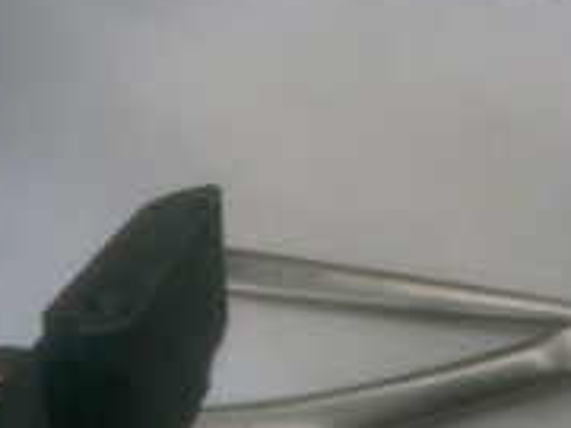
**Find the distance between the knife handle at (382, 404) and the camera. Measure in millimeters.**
approx. 166 millimeters

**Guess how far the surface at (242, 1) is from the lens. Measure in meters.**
approx. 0.265 meters

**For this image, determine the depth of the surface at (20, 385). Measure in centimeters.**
approx. 6.8 centimeters

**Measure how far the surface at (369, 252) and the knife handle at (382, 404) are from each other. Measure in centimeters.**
approx. 4.3 centimeters

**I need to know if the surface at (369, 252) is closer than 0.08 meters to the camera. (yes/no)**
no

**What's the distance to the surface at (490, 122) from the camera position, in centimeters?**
approx. 20.4 centimeters

